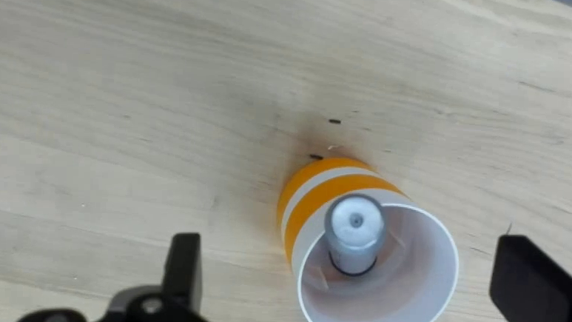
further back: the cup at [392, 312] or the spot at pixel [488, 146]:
The spot at pixel [488, 146]
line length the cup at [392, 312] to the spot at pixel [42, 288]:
19.3 cm
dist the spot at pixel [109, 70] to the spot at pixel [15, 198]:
8.6 cm
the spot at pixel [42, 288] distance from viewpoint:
29.7 cm
